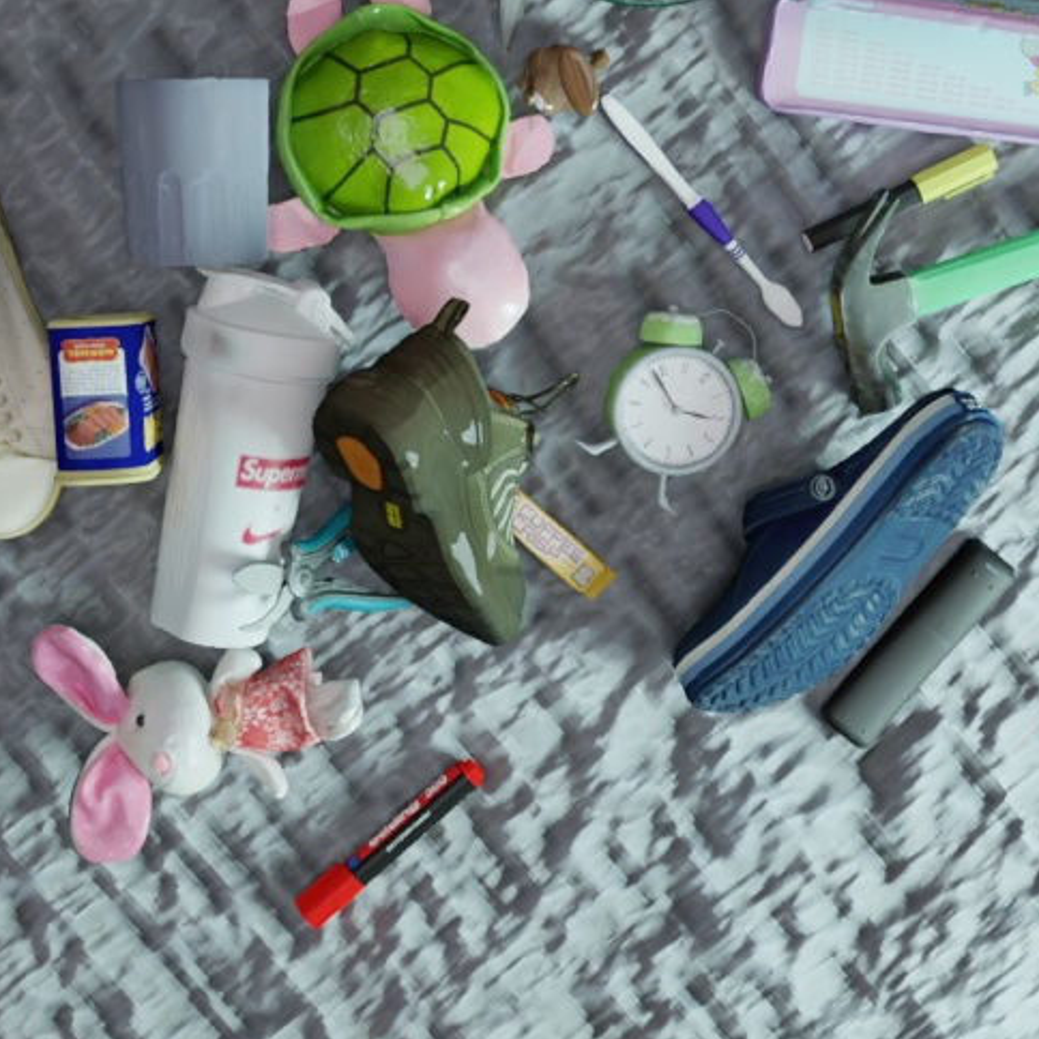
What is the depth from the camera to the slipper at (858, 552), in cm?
120.1
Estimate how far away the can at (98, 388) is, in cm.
115.3
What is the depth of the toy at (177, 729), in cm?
119.9
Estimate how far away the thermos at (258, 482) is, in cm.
117.7
